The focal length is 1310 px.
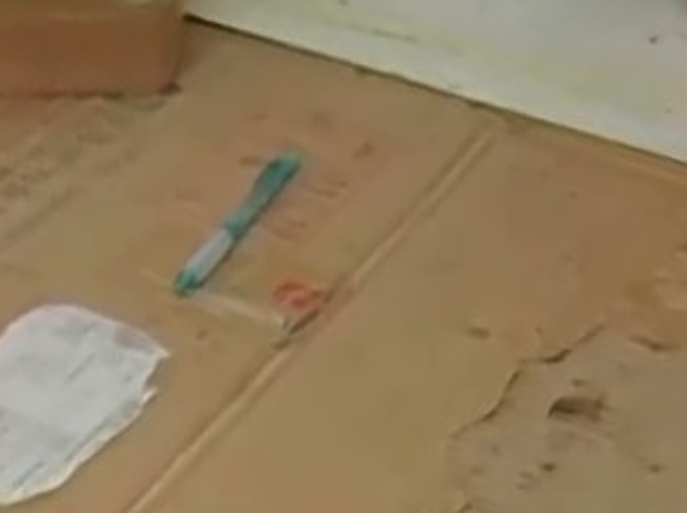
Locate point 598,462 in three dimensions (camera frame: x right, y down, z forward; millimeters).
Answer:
(108, 88, 553)

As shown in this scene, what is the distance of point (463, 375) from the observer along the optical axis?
590 millimetres

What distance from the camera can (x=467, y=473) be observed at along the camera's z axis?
54.0 cm

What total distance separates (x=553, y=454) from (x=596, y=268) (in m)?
0.132

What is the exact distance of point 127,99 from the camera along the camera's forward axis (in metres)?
0.760

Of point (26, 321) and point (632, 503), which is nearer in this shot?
point (632, 503)

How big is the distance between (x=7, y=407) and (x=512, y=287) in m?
0.236

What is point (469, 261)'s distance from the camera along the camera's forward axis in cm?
64.9

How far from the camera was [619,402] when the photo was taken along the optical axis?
0.583 m

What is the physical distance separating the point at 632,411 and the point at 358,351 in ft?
0.413

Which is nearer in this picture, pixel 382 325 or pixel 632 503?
pixel 632 503

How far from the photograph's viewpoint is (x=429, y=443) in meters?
0.553

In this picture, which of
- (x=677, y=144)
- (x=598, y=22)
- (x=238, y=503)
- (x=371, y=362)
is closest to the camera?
(x=238, y=503)

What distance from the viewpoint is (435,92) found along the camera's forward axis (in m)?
0.774

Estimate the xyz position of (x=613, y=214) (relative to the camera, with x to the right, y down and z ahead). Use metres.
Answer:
(0.145, -0.022, 0.698)

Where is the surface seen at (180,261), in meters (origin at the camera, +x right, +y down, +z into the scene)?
(-0.078, 0.002, 0.650)

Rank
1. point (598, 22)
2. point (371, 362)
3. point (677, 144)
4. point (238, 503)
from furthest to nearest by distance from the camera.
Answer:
point (598, 22) > point (677, 144) > point (371, 362) > point (238, 503)

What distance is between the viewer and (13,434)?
0.556 meters

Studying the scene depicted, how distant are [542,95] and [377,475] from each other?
0.997 feet

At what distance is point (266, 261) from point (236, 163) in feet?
0.286

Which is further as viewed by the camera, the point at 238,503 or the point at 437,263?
the point at 437,263

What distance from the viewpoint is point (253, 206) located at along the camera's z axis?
67.8 cm

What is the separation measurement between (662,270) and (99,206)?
28.8 centimetres
